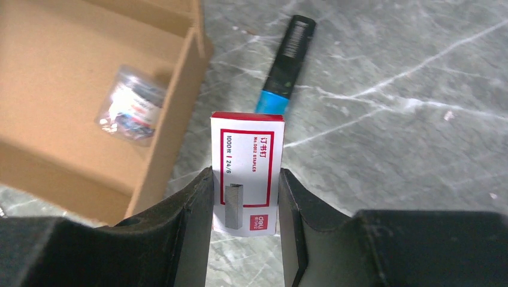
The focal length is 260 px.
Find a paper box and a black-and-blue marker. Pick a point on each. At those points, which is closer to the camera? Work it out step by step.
Paper box: at (247, 134), depth ~ 12.9 cm
Black-and-blue marker: at (288, 62), depth ~ 23.0 cm
Compare the depths: 12.9 < 23.0
Closer to the camera: paper box
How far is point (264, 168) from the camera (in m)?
0.134
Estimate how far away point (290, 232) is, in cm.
8.5
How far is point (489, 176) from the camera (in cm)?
21.7
